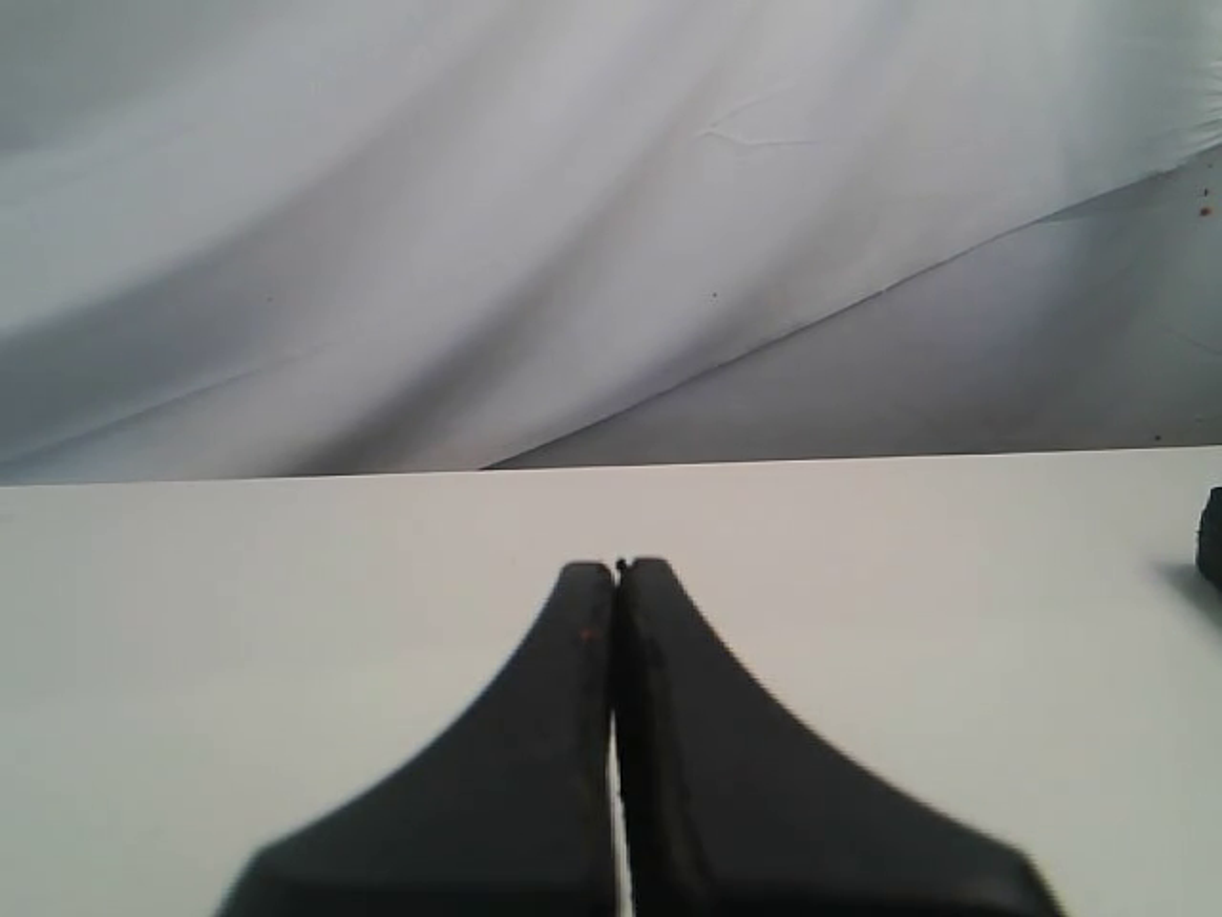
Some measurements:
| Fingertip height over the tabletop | 22.3 centimeters |
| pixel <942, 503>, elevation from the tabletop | 0.0 centimeters |
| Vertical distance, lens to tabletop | 29.7 centimeters |
